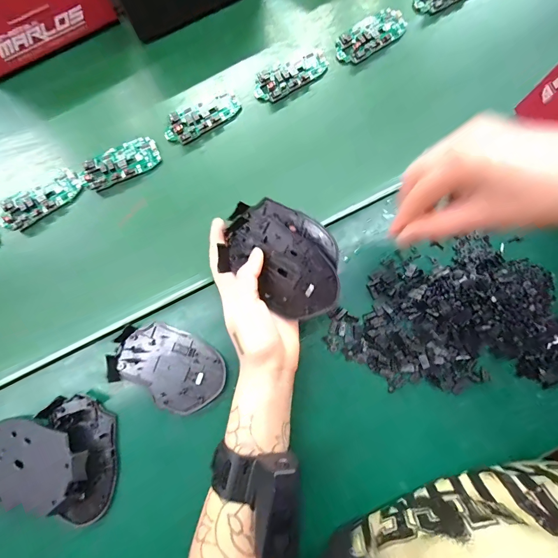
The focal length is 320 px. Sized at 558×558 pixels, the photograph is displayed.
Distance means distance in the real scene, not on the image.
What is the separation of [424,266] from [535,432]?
7.42 inches

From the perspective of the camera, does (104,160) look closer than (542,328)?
No

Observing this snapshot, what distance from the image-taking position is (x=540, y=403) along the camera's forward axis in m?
0.309

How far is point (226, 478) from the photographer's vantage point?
0.841 feet

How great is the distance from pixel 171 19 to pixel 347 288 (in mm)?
419

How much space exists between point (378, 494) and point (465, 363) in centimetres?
15.2

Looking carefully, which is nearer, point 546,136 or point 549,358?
point 546,136

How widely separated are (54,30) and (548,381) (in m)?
0.687

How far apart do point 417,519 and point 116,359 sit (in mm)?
297

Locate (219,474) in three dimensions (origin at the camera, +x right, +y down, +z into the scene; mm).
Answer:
(-49, 162, 260)

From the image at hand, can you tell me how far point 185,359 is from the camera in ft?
1.063

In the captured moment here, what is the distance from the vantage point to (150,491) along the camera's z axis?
30.8cm

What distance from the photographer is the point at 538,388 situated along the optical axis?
0.312 m

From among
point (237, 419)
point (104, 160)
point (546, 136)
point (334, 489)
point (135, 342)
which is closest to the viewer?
point (546, 136)

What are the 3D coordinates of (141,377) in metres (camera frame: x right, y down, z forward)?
(-0.141, 0.101, 0.323)

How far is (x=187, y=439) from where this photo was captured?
31.3 cm

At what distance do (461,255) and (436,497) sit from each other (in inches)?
8.94

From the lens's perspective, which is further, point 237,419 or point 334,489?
point 334,489

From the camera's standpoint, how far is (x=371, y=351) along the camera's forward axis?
1.052 feet

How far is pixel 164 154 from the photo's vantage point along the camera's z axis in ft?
1.254

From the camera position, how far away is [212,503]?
0.256 m

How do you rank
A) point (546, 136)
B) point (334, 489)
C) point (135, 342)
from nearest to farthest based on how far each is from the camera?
point (546, 136) → point (334, 489) → point (135, 342)

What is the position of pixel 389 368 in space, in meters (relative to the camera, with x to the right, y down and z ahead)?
(0.111, 0.090, 0.317)
